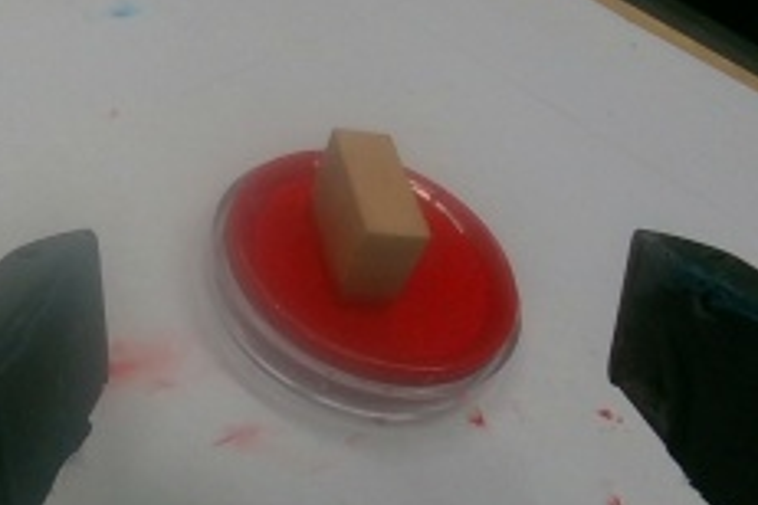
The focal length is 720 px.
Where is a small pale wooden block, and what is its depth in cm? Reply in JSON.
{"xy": [369, 221], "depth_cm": 14.8}
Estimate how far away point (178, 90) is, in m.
0.23
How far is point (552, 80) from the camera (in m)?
0.32
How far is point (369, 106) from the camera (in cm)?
25.5
